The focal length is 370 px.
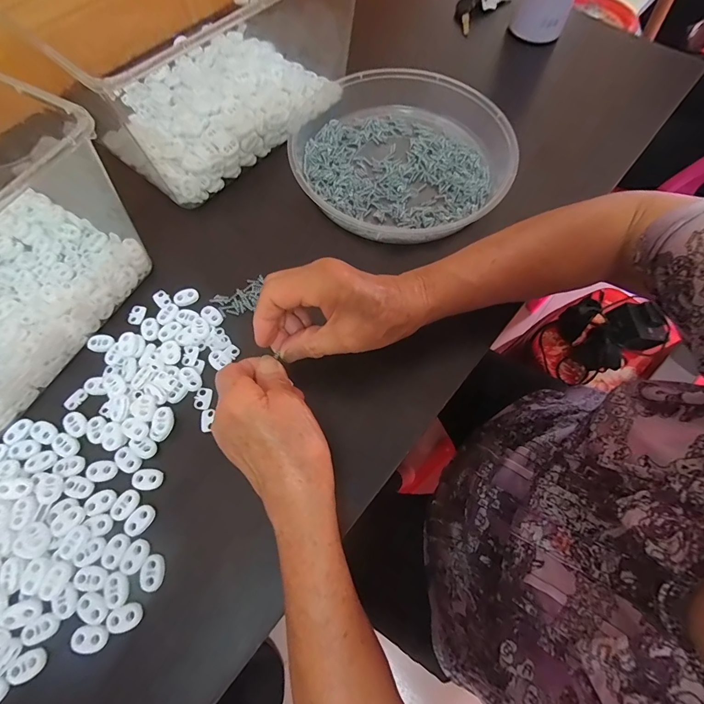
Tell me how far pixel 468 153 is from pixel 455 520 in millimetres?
398

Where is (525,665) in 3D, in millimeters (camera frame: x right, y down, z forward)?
(114, 205, 241)

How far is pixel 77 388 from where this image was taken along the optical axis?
12.36 inches

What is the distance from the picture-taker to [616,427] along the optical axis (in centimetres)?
25.8

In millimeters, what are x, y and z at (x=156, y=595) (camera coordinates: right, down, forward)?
(-138, 172, 259)

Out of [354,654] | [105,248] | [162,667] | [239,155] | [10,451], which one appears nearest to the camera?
[354,654]

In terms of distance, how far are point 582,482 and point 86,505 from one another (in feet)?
1.191

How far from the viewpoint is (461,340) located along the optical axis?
1.097 feet

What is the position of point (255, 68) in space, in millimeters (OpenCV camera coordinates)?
(-118, -348, 450)

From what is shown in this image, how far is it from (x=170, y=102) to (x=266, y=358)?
37.9 centimetres

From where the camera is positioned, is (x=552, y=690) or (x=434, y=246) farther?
(x=434, y=246)

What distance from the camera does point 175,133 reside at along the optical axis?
38.9 cm

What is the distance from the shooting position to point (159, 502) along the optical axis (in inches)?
11.09

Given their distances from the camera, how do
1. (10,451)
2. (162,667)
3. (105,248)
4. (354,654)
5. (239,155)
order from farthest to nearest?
1. (239,155)
2. (105,248)
3. (10,451)
4. (162,667)
5. (354,654)

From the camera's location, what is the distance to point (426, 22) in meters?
0.710

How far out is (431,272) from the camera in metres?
0.275

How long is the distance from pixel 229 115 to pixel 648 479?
0.484 m

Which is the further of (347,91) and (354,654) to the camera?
(347,91)

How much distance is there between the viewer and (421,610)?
0.483 meters

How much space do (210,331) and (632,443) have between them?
33.4cm

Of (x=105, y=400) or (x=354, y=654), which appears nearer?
(x=354, y=654)

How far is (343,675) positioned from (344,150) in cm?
46.7

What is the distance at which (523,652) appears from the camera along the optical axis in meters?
0.245
